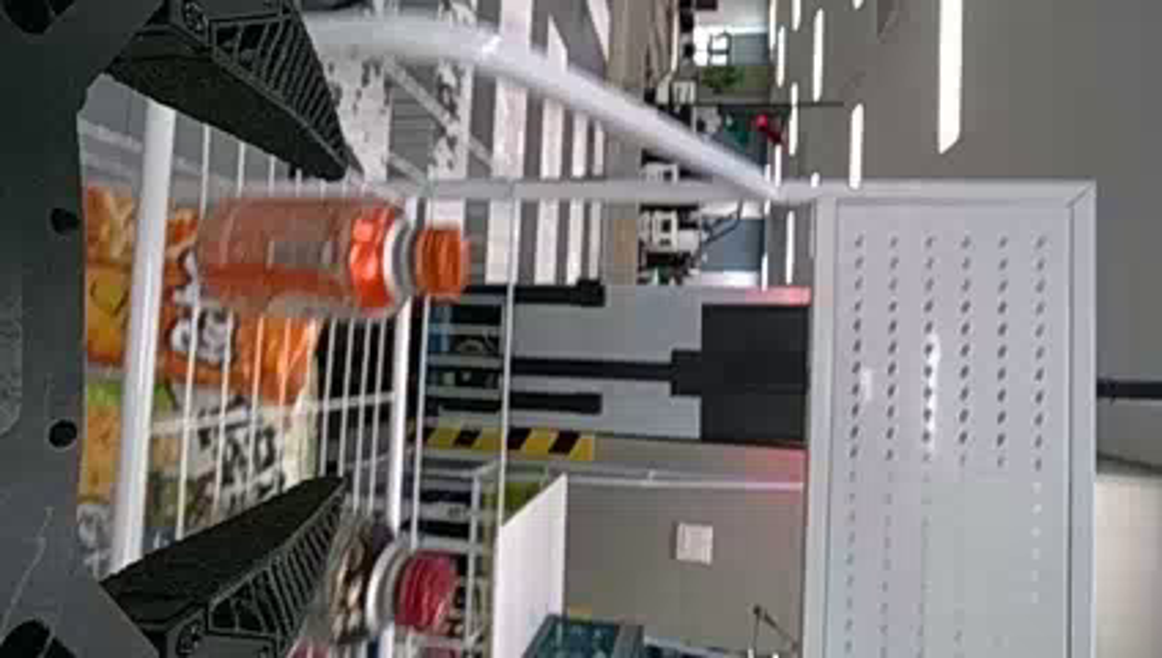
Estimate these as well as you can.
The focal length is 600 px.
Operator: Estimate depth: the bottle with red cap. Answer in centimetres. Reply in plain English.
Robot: Close to 29.0 centimetres.
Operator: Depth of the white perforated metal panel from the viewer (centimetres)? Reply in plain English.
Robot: About 43.1 centimetres from the camera.
